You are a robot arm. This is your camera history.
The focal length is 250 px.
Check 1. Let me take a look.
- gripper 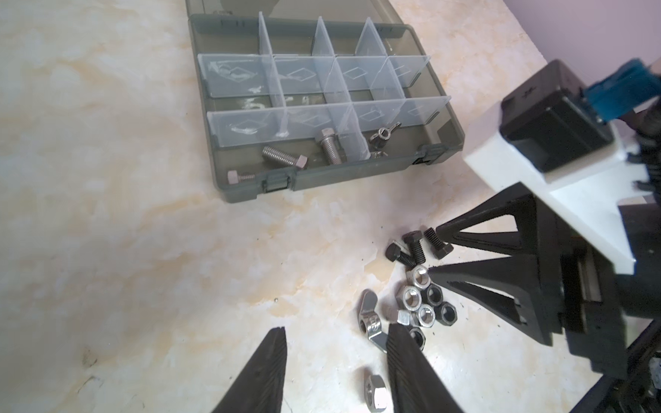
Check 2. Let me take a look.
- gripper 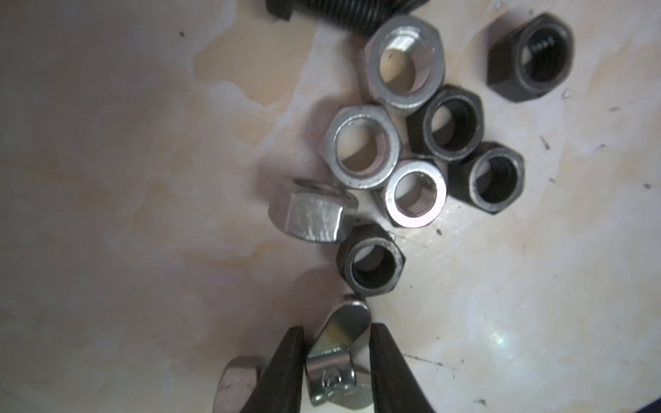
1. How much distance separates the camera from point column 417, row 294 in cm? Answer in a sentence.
The camera is separated from point column 417, row 294 by 10.1 cm.
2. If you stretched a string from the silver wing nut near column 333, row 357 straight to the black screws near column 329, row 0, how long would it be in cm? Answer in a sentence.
As the crow flies, the silver wing nut near column 333, row 357 to the black screws near column 329, row 0 is 10.3 cm.
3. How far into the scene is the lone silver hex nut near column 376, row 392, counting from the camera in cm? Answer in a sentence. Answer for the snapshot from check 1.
The camera sees the lone silver hex nut near column 376, row 392 at a depth of 22.1 cm.
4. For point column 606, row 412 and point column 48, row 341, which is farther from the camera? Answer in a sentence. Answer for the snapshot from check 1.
Of the two, point column 606, row 412 and point column 48, row 341, the farther is point column 606, row 412.
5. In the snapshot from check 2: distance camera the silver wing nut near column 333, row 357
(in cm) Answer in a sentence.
Relative to the camera, the silver wing nut near column 333, row 357 sits at a depth of 8.6 cm.
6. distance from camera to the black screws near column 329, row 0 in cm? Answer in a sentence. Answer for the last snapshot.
The depth of the black screws near column 329, row 0 is 6.7 cm.
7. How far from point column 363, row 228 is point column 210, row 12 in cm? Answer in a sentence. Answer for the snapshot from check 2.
The distance from point column 210, row 12 to point column 363, row 228 is 7.9 cm.
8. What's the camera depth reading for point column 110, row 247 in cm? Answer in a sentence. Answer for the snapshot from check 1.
Point column 110, row 247 has a depth from the camera of 22.5 cm.
